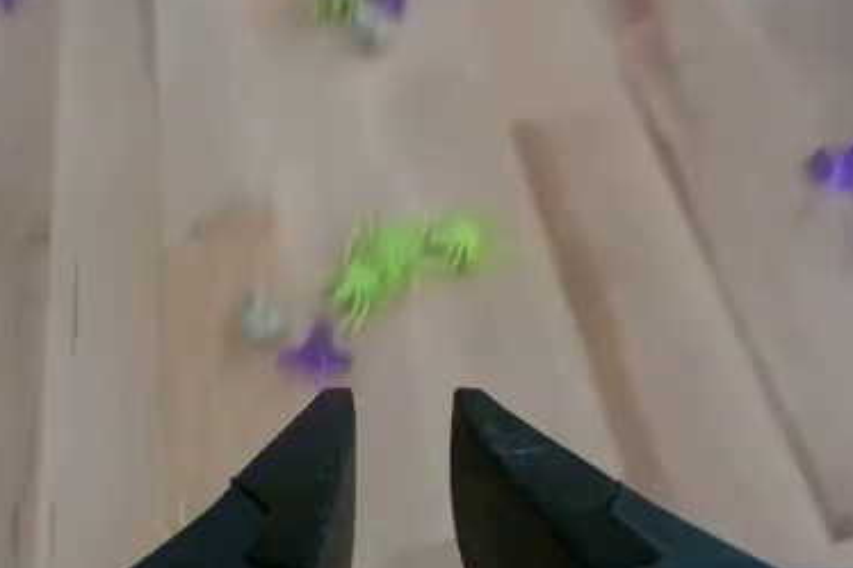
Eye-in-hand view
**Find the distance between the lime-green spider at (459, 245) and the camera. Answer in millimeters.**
243 mm

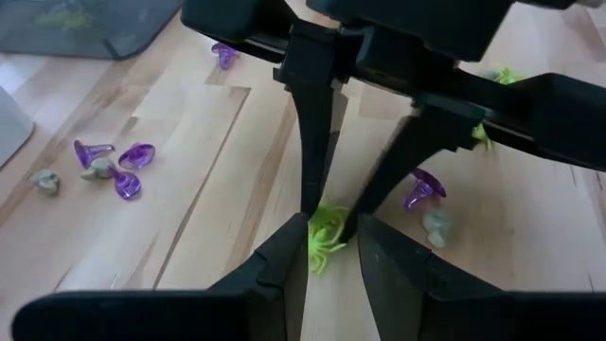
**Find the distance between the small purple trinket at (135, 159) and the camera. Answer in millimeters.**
207 mm

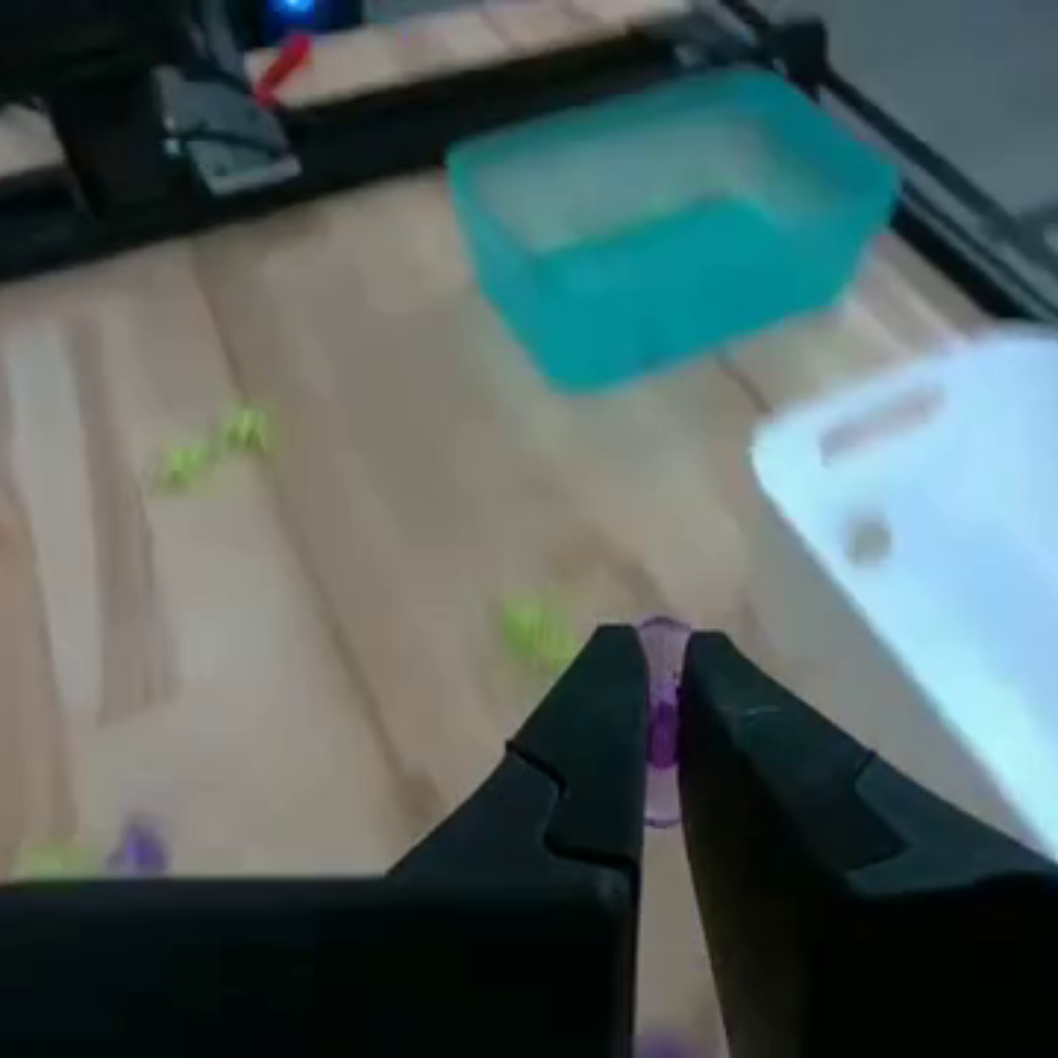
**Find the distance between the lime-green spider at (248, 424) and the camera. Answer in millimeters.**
426 mm

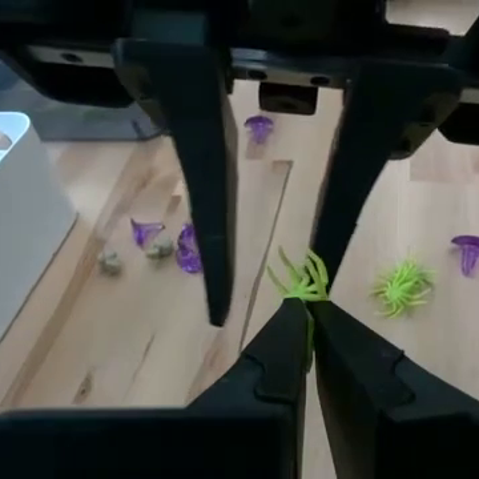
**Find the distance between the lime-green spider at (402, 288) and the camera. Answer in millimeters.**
244 mm

